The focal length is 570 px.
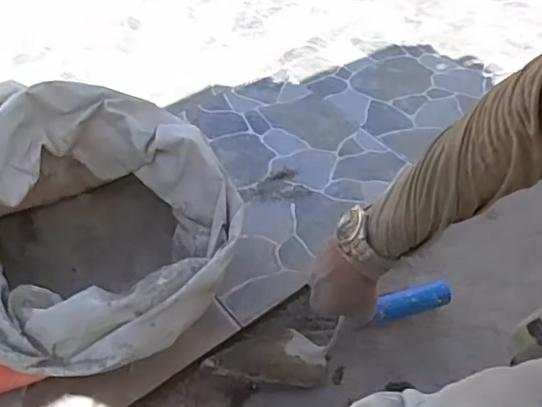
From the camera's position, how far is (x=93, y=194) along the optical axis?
0.73 m

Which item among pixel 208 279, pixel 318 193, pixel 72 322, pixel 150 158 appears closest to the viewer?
pixel 72 322

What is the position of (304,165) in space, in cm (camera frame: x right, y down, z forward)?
(5.4, -6.2, 92.1)

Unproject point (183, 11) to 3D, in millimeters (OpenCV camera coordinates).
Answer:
(-194, -424, 1267)

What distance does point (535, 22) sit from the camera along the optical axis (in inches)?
49.41

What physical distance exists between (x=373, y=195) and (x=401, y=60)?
14.82 inches

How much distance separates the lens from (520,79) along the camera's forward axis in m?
0.43

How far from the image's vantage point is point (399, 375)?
704 millimetres

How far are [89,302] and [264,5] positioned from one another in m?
0.92

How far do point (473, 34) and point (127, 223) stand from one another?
33.91 inches

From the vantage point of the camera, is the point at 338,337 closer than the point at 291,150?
Yes

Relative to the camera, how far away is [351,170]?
0.92 meters

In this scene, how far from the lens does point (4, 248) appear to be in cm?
68.9

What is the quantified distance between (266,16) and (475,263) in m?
0.70

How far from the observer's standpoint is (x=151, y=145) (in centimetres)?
67.1

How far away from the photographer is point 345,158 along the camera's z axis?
0.94m

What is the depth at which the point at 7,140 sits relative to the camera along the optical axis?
0.59 m

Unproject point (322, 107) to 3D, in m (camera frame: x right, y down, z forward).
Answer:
(0.093, -0.172, 1.030)

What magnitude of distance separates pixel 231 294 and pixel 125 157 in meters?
0.22

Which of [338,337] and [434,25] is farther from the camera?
[434,25]

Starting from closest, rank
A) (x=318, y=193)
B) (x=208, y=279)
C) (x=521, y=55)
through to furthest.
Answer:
(x=208, y=279), (x=318, y=193), (x=521, y=55)

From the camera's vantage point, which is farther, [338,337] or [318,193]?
[318,193]

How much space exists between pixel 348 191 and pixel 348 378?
300 millimetres
